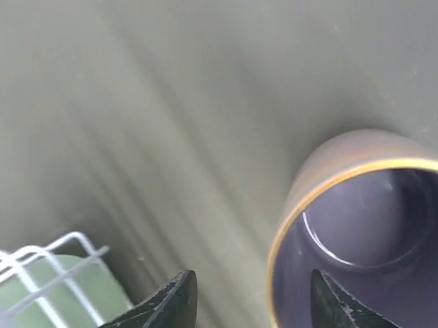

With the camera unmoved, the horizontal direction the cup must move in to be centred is left.
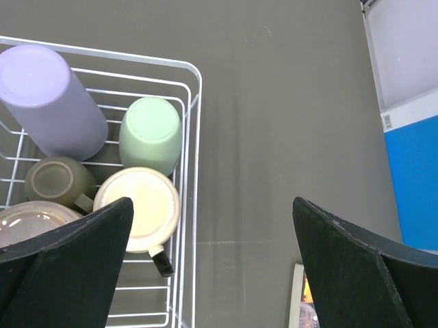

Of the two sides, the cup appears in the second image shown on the left.
